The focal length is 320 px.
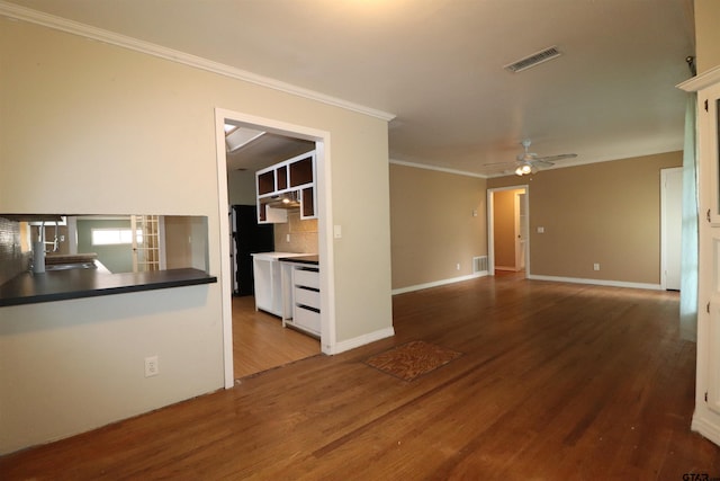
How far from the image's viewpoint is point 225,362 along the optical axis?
96.6 inches

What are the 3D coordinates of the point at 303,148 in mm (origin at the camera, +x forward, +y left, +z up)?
(4652, 825, 1340)

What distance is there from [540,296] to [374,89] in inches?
175

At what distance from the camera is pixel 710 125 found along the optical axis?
5.63 feet

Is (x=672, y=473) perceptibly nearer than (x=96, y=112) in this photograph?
Yes

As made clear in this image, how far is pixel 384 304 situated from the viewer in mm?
3557

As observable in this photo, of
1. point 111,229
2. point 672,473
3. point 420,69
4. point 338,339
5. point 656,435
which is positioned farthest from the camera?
point 111,229

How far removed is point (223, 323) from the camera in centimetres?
245

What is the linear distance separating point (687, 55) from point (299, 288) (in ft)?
13.1

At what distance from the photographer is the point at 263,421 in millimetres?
2027

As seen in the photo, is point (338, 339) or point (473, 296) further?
point (473, 296)

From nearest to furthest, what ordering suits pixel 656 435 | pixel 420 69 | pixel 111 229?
pixel 656 435 < pixel 420 69 < pixel 111 229

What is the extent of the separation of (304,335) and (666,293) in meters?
6.02

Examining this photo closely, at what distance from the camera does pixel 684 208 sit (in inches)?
102

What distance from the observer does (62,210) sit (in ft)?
6.17

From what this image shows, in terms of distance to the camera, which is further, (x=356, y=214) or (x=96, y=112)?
(x=356, y=214)

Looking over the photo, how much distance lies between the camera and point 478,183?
776 centimetres

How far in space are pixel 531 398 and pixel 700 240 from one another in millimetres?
1377

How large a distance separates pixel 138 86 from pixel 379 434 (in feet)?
8.76

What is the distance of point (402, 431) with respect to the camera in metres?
1.88

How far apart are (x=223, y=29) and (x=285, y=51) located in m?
0.41

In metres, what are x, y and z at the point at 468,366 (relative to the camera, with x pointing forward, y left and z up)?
(2.75, -0.93, -1.08)

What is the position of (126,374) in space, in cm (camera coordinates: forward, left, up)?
(207, 151, -87)
